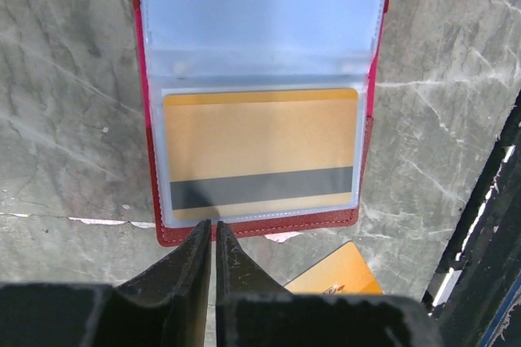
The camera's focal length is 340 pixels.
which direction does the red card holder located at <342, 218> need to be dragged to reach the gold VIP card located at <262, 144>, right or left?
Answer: Left
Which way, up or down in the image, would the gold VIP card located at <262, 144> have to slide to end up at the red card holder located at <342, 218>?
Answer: Down
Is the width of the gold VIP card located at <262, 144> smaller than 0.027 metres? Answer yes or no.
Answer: No
